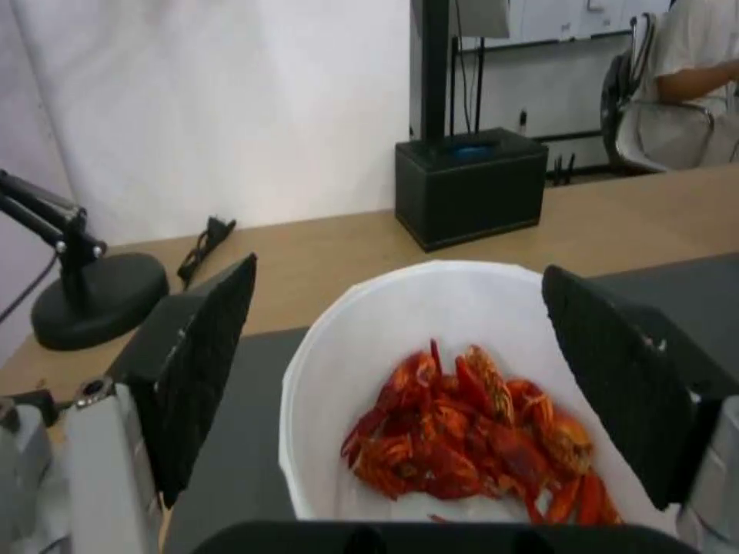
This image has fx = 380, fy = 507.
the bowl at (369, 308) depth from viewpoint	11 in.
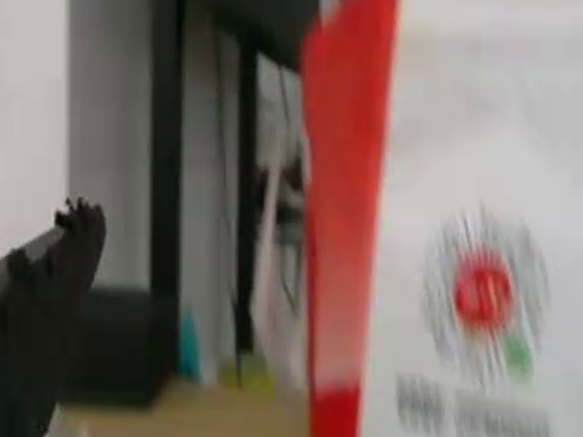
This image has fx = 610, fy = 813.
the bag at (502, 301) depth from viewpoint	8 in.
